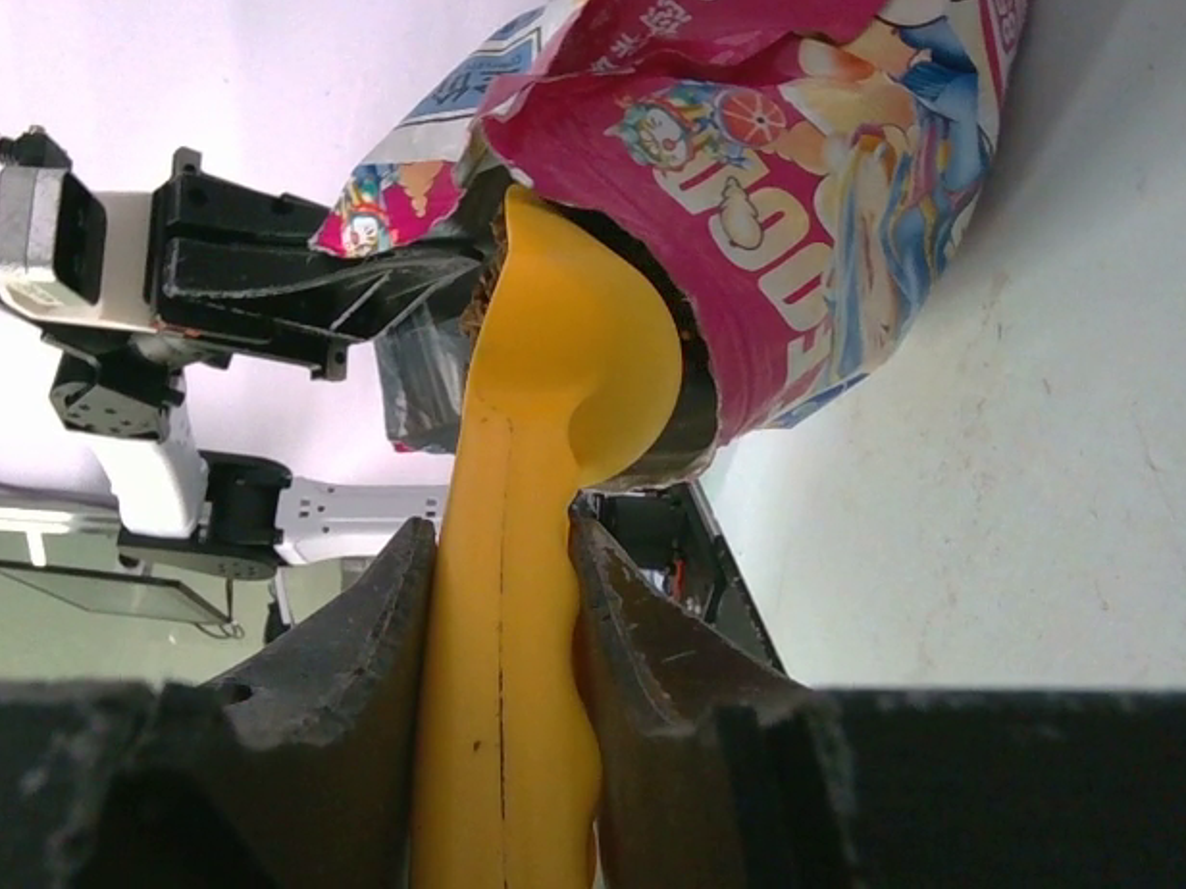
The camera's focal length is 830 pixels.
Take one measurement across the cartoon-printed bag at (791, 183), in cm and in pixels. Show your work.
Actual size: about 19.0 cm
Edges: (532, 13), (936, 278)
Size in the image = sqrt((936 - 532)^2 + (278 - 13)^2) = 483 px
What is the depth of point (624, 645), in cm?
8.5
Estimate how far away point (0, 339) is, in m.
0.901
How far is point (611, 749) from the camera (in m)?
0.080
